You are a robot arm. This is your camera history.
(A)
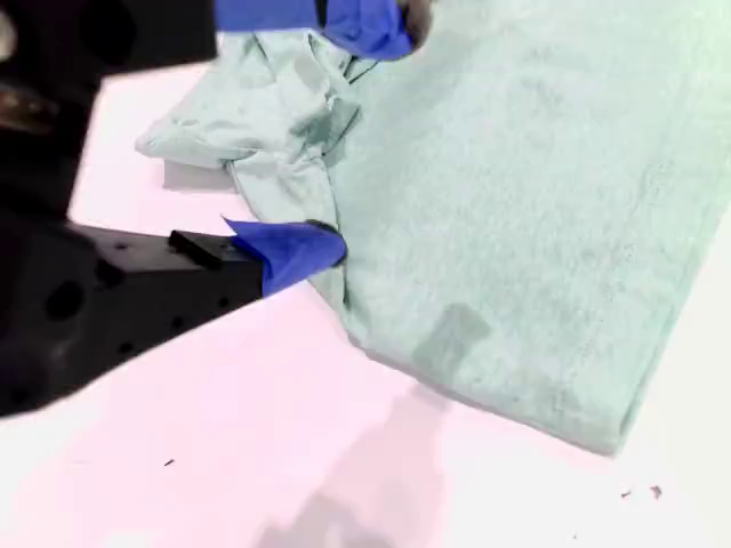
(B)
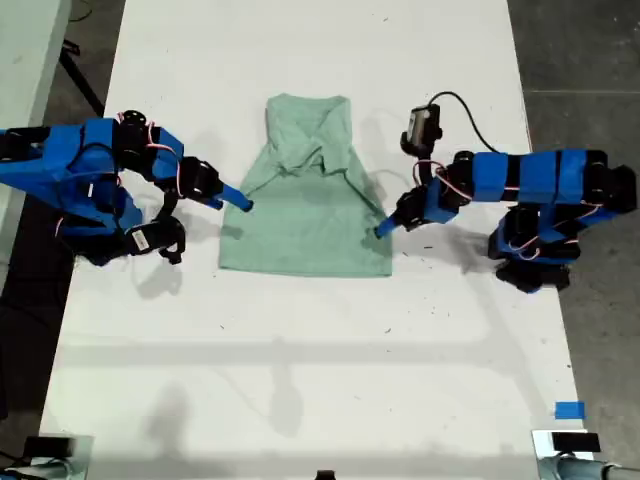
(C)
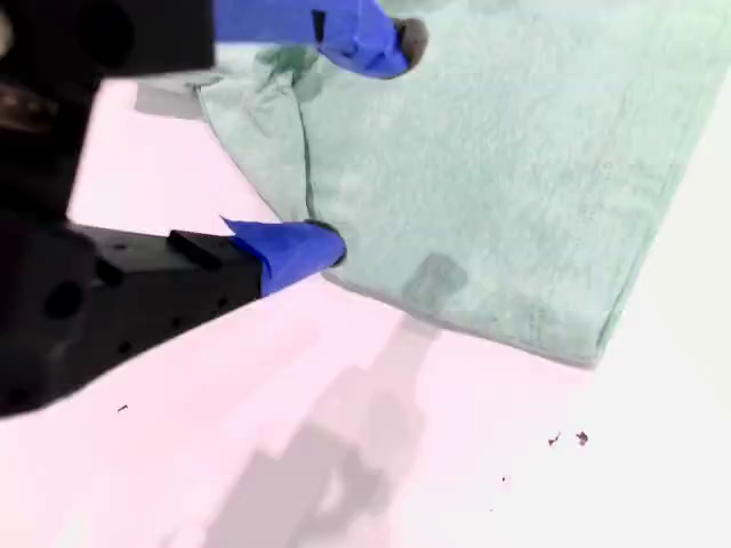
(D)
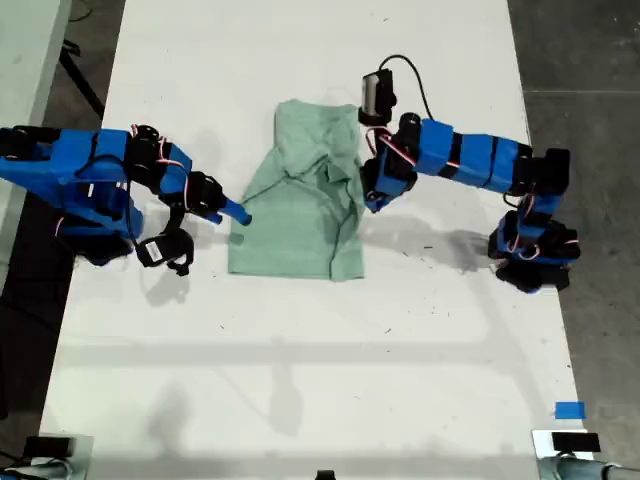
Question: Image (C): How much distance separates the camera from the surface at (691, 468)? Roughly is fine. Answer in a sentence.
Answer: It's about 100 mm away.

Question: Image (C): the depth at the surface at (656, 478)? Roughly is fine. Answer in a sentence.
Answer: The depth is 102 mm.

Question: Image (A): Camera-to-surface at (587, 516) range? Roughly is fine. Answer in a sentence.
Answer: The camera is 113 mm from the surface at (587, 516).

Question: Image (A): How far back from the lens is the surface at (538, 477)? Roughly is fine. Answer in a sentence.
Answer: I'd say 122 mm.

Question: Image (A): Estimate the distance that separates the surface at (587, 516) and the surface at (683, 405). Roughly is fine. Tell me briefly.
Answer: About 37 mm.

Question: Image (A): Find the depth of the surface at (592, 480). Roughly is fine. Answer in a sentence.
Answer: It's about 115 mm away.

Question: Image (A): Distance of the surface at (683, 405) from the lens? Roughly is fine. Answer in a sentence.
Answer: It's roughly 111 mm from the lens.

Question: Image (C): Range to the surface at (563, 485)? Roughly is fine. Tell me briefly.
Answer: Looks like 111 mm.

